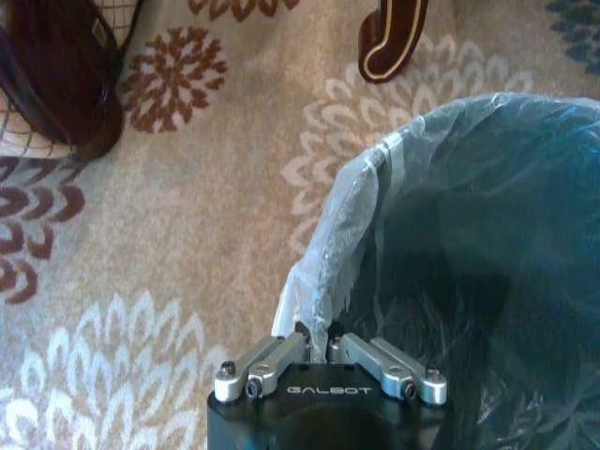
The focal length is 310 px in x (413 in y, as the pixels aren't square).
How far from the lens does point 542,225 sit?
0.230 meters

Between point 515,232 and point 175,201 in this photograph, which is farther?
point 175,201

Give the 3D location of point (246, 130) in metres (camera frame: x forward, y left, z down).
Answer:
(0.535, 0.106, -0.129)

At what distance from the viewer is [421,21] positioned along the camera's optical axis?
1.499ft

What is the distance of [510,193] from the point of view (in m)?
0.228

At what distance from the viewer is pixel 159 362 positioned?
41.1cm

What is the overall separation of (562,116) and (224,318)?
0.391 m

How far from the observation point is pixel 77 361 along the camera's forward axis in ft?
1.387

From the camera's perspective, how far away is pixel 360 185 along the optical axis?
0.606 feet

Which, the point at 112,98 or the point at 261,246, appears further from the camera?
the point at 112,98

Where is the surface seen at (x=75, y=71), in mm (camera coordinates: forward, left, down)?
(462, 358, -181)

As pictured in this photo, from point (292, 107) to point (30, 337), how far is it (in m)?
0.491

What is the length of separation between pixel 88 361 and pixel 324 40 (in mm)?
564

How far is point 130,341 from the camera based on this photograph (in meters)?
0.425

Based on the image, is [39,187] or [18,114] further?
[39,187]

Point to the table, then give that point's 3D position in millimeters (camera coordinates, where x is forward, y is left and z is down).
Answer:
[389, 37], at (477, -134, -227)

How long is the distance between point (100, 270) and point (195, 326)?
183 mm

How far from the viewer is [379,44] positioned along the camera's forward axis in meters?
0.490
